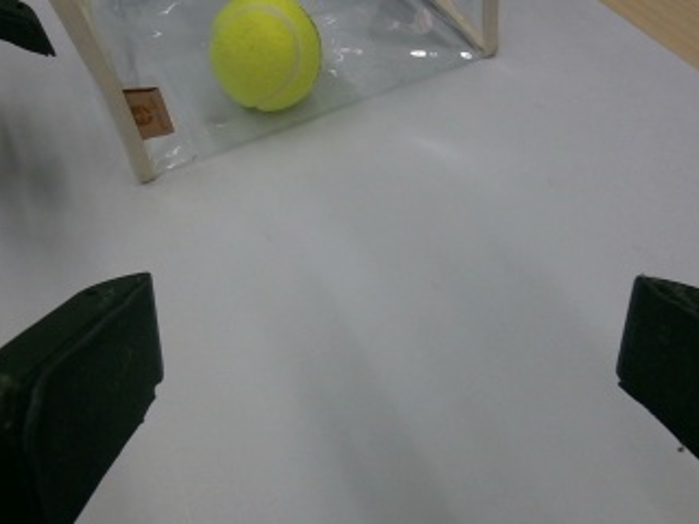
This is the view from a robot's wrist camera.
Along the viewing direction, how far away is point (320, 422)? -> 8.0 in
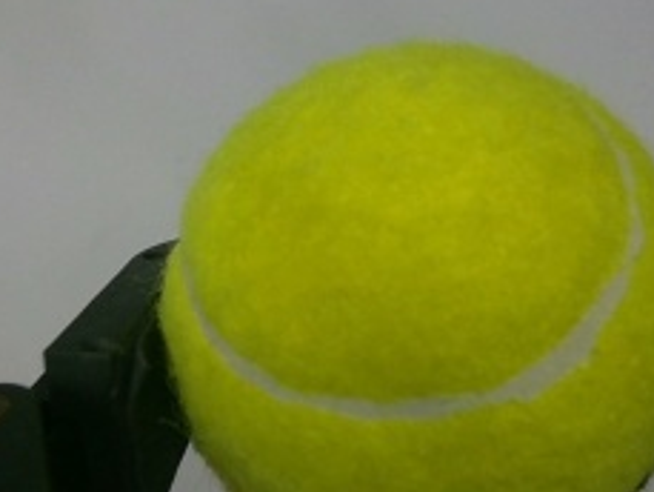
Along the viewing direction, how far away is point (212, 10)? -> 9.2 in
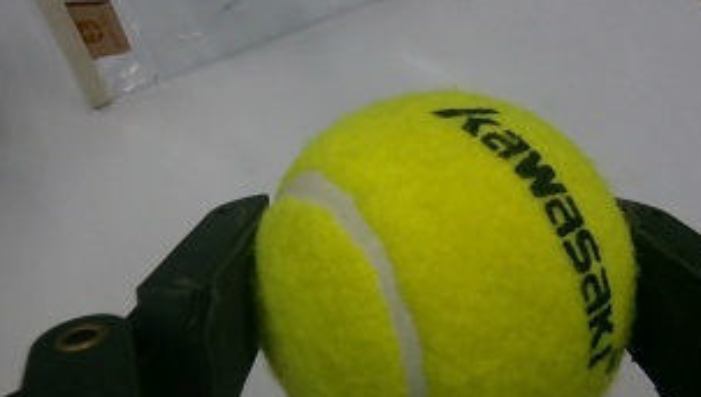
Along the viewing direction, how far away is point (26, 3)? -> 11.9 in
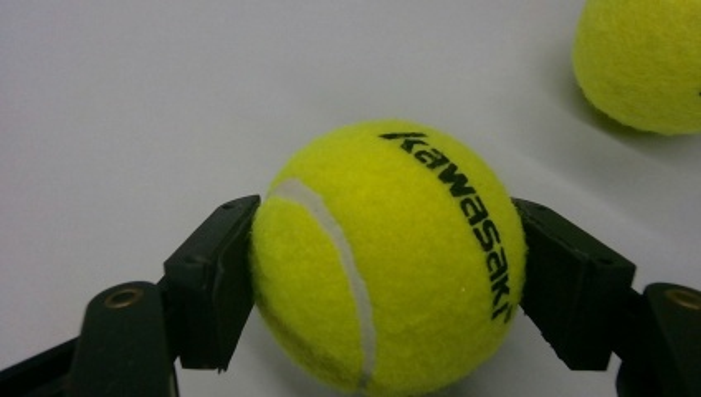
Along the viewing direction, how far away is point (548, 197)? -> 5.1 in
